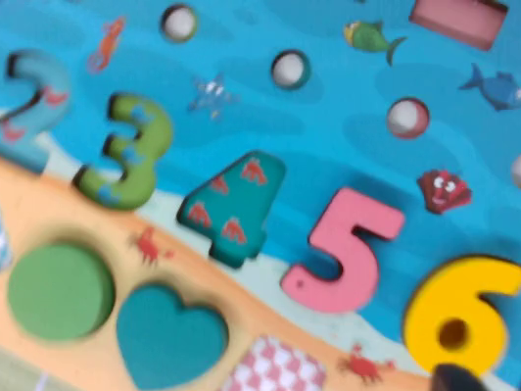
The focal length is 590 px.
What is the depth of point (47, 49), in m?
0.198
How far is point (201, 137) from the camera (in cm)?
19.0
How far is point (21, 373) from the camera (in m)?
0.210
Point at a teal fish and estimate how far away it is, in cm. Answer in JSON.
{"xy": [364, 36], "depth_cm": 17.8}
